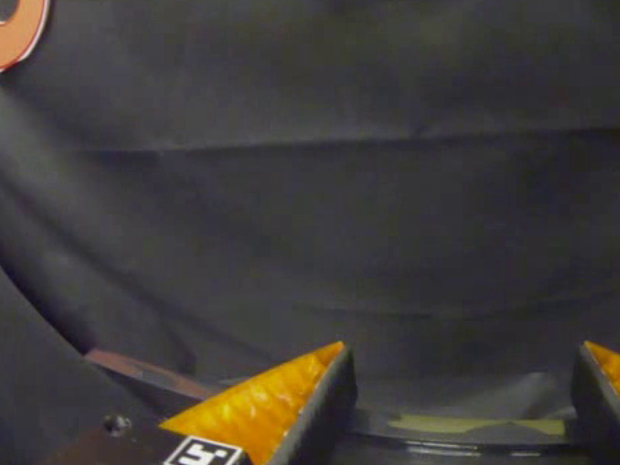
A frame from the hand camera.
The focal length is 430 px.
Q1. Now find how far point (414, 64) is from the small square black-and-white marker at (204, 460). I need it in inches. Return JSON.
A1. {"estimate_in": 13.9}

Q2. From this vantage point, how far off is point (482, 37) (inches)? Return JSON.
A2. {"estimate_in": 11.7}

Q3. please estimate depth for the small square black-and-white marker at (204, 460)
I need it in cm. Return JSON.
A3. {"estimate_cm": 8.1}

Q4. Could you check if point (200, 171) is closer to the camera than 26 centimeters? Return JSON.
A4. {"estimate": false}

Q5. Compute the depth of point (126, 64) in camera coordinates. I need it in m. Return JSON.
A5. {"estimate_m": 0.411}

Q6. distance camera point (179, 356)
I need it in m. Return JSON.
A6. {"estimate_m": 0.935}

